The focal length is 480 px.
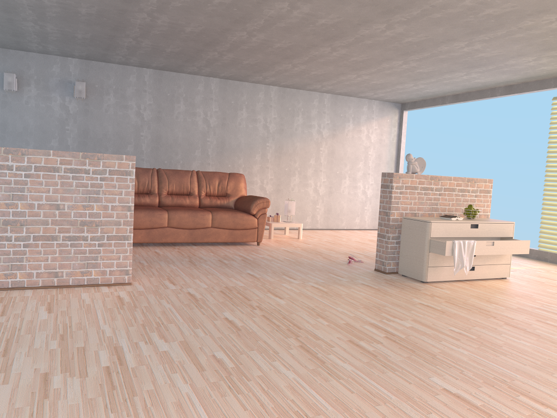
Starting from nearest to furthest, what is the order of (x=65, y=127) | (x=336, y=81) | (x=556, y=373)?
(x=556, y=373) < (x=65, y=127) < (x=336, y=81)

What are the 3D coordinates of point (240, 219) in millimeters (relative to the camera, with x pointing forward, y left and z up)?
(6323, 496, -139)

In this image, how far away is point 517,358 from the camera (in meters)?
2.76

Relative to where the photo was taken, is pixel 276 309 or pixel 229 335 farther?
pixel 276 309

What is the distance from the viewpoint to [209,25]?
16.4ft

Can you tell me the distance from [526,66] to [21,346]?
6111 mm

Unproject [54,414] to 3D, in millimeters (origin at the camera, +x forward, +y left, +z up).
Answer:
(1865, 868, -794)

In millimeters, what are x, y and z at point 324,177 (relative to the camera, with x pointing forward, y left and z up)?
(8801, -839, 571)

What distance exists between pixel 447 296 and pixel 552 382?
1760mm

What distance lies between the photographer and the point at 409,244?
15.9 ft

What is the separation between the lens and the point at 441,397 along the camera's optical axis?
7.25 ft

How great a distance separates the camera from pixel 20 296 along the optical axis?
3441 mm

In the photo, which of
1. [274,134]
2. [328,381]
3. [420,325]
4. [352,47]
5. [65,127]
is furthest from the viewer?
[274,134]

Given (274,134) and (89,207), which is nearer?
(89,207)

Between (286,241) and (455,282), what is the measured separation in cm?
278

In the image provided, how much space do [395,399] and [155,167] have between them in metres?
6.10

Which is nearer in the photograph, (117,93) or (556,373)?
(556,373)

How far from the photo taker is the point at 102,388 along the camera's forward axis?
2.11 meters

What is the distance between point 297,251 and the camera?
6.19 m

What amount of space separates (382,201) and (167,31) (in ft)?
9.83

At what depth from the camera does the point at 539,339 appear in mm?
3139

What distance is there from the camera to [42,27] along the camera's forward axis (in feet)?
17.8

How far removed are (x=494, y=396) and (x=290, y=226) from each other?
5.20 metres
